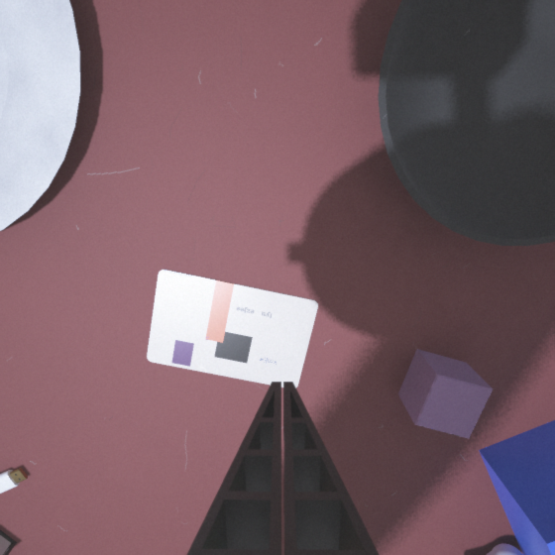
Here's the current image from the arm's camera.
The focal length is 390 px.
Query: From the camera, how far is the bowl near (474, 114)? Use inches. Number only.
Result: 7.1
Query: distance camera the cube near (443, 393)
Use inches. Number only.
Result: 7.5
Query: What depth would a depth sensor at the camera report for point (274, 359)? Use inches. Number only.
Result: 8.5
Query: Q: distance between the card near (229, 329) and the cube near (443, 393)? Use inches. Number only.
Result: 4.4
